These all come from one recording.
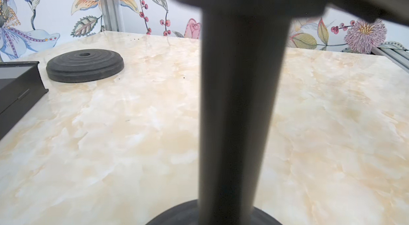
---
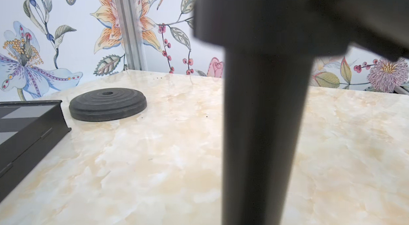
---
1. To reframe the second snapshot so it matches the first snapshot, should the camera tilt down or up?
down
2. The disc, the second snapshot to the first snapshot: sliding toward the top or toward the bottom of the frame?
toward the top
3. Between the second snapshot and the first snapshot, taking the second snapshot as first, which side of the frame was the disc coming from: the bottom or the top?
the bottom
